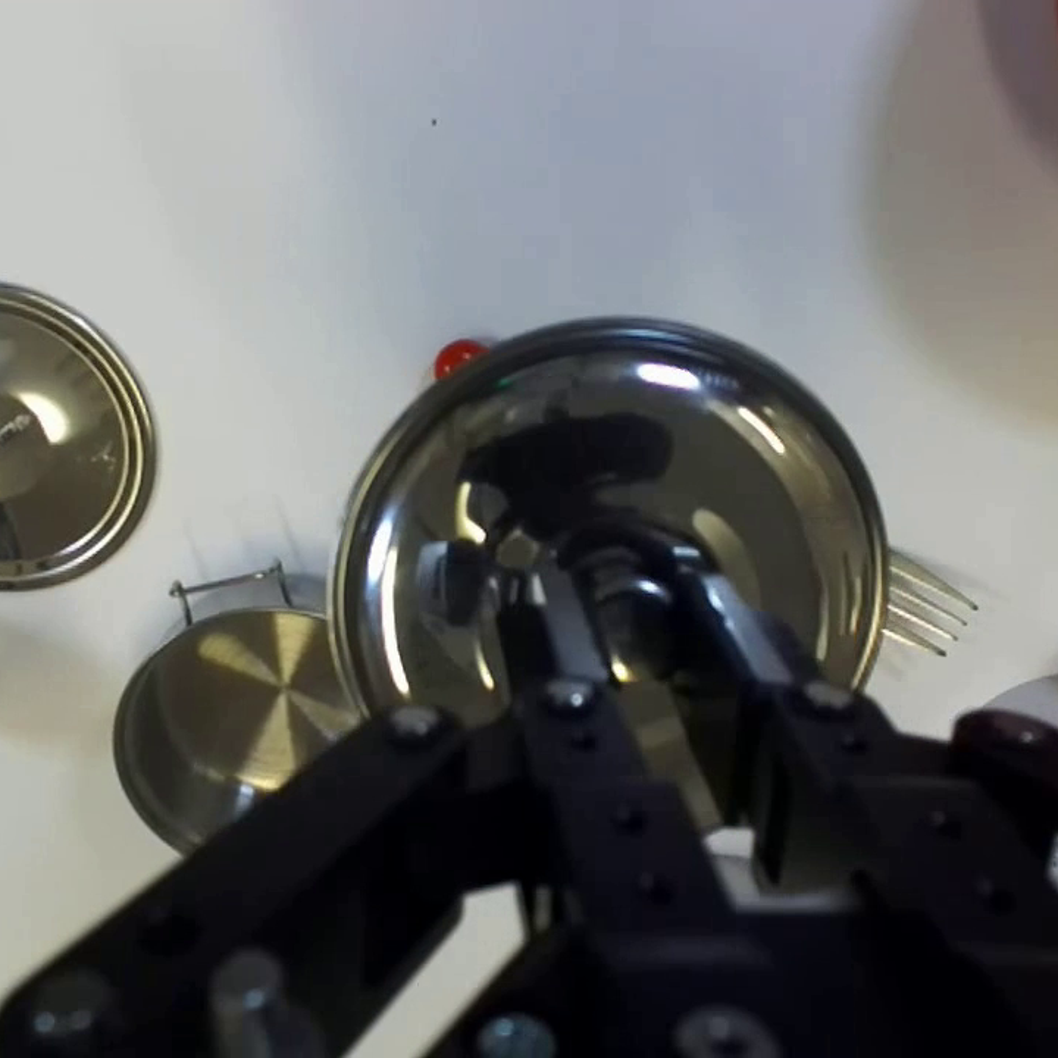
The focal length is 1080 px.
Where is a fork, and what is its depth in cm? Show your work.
Location: (930, 607)
Opposite edges: (896, 640), (937, 576)
Apparent span = sqrt((937 - 896)**2 + (640 - 576)**2) = 76 px
Physical span ~ 2.5 cm
Depth = focal length * physical span / apparent span = 1080 * 2.5 / 76 = 35.5 cm
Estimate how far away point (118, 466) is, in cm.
33.7
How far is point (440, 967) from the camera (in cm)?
41.8
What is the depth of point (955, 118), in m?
0.303
